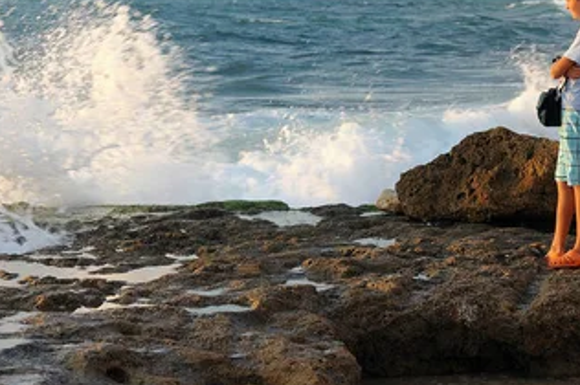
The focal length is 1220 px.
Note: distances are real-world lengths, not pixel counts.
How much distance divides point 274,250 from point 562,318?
6.75 feet

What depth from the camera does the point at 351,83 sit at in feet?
69.8

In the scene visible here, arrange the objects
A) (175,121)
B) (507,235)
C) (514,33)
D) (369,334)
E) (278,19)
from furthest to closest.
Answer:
(278,19), (514,33), (175,121), (507,235), (369,334)

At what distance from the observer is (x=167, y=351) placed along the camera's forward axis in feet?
17.2

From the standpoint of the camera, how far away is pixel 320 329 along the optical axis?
5652 millimetres

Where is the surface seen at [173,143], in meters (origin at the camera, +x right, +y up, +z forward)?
(-1.23, 0.51, 12.90)

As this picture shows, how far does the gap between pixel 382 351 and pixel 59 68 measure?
7.84m

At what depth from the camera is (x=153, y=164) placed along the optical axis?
36.8ft

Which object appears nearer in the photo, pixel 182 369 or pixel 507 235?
pixel 182 369

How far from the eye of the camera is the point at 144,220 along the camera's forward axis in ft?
28.7

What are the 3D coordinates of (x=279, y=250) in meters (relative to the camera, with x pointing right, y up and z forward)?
(-0.06, -0.35, 7.36)

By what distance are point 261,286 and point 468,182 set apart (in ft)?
7.84

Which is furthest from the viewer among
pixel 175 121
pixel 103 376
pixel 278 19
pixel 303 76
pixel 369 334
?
pixel 278 19

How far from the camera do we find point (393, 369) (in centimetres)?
594

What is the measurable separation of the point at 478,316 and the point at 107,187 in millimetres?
5162

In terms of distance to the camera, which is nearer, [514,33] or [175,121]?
[175,121]

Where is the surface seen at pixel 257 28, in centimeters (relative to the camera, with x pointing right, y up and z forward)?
(-86, 440, 3283)

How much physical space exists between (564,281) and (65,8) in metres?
10.2

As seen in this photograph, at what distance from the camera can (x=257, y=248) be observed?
7402 millimetres

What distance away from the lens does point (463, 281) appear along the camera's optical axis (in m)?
6.35

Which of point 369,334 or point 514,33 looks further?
point 514,33

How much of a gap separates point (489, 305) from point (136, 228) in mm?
3102

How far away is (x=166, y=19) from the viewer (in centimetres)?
3817
